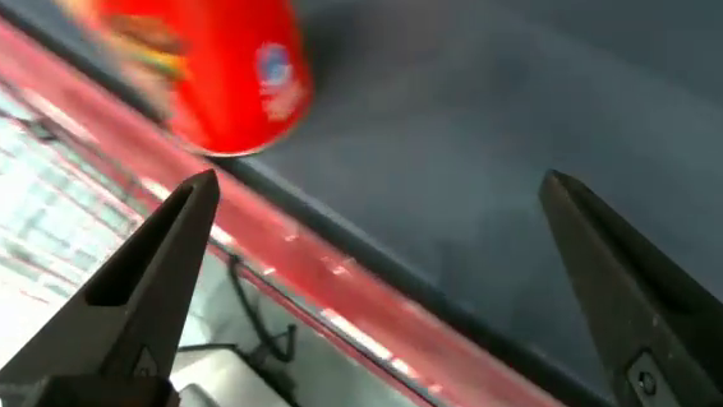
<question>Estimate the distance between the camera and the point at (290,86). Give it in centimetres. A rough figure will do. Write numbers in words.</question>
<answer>Fifteen centimetres</answer>
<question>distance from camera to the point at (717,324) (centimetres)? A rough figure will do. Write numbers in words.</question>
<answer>Eight centimetres</answer>
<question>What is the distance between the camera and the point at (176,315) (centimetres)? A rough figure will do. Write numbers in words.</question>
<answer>Nine centimetres</answer>
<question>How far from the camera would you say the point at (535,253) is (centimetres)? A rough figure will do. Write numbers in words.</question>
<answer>Sixteen centimetres</answer>
